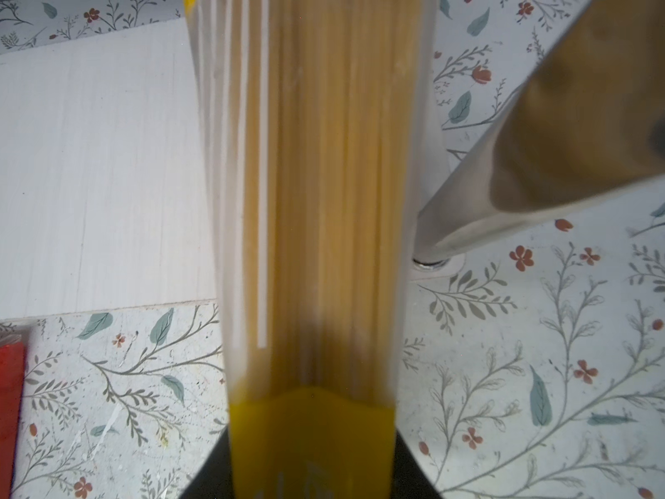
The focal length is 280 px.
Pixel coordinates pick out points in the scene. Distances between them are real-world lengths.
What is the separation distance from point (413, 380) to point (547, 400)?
0.088 m

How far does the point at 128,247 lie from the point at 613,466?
0.334 meters

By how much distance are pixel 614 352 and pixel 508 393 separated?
2.97 inches

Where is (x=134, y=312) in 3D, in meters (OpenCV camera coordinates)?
(-0.168, 0.050, 0.225)

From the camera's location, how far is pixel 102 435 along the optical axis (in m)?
0.208

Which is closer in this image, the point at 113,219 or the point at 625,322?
the point at 113,219

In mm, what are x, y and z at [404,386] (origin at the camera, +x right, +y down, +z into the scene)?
(50, 92, 207)

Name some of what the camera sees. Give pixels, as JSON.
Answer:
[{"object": "bag", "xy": [316, 194]}]

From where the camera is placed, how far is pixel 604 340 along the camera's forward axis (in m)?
0.208

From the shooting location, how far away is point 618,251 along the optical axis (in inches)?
8.57

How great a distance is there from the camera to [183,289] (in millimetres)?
161

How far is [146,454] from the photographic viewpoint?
205 mm

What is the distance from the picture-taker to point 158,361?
8.55 inches

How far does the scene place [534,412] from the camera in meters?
0.201

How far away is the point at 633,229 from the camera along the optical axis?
0.220 metres

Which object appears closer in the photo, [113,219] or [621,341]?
[113,219]

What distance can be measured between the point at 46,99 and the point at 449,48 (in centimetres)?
33.1

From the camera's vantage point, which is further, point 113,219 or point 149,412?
point 149,412
